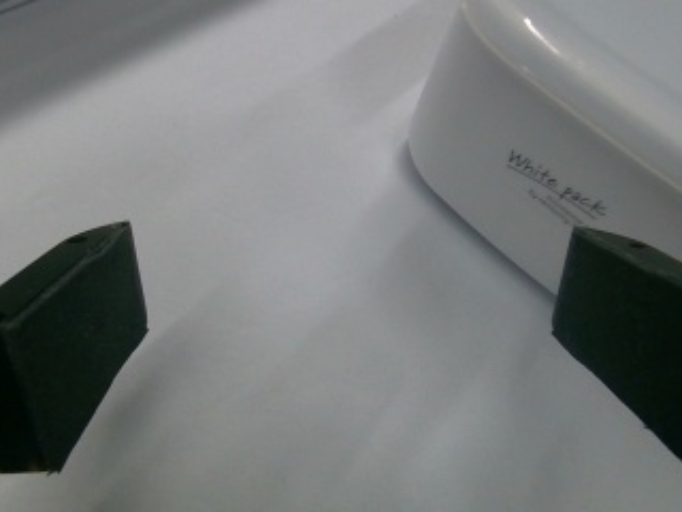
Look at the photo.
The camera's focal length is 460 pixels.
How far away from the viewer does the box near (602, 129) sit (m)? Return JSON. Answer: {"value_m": 0.098}
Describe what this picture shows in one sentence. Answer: A white plastic container with rounded corners and printed lettering sits on a pale surface, with two dark gripper fingers at the left and right edges.
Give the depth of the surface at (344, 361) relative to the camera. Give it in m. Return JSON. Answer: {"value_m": 0.123}
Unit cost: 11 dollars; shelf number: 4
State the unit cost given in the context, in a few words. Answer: 11 dollars
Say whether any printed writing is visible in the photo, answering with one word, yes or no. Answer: Yes
